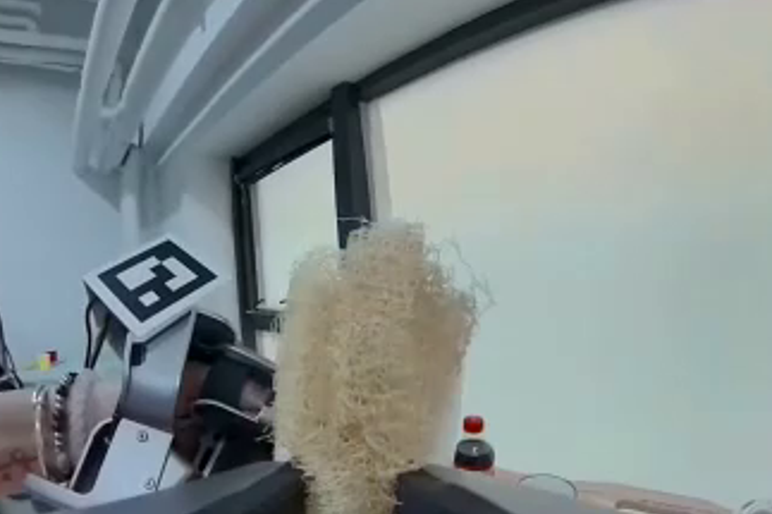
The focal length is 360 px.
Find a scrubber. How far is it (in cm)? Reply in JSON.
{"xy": [364, 378], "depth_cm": 10.3}
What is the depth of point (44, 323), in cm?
184.4
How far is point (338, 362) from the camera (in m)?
0.104
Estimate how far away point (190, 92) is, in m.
1.461
